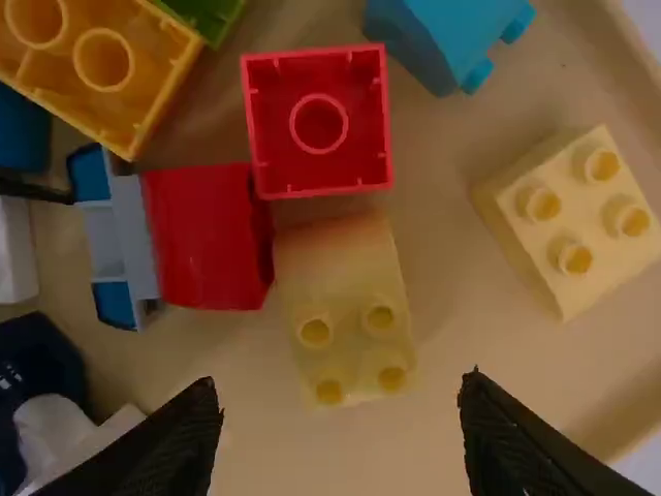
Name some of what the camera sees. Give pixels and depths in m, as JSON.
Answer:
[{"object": "red square block", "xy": [318, 123], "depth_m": 0.096}, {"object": "pale yellow sloped block", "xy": [346, 311], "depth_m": 0.101}, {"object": "pale yellow studded block", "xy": [568, 221], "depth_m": 0.102}, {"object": "blue block", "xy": [444, 35], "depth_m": 0.087}, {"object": "orange-yellow block", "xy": [104, 62], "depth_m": 0.092}]

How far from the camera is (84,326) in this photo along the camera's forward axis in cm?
12.3

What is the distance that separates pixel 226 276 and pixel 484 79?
81 millimetres

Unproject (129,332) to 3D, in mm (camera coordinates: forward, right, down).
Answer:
(124, -65, 25)

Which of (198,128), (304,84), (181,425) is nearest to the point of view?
(181,425)

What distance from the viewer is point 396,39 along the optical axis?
0.100 meters

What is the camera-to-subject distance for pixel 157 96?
94 mm

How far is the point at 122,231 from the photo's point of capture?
10.0 centimetres

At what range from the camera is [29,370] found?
0.111m

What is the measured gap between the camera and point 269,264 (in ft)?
0.343

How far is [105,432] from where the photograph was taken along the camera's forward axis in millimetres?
115

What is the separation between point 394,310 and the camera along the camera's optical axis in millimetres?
100

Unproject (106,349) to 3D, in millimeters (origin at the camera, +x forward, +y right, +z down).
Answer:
(125, -73, 31)

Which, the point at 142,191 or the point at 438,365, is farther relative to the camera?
the point at 438,365

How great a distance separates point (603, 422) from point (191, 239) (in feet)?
0.461

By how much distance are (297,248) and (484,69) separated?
0.065m

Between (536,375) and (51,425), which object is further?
(536,375)

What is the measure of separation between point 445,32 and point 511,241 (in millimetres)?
55
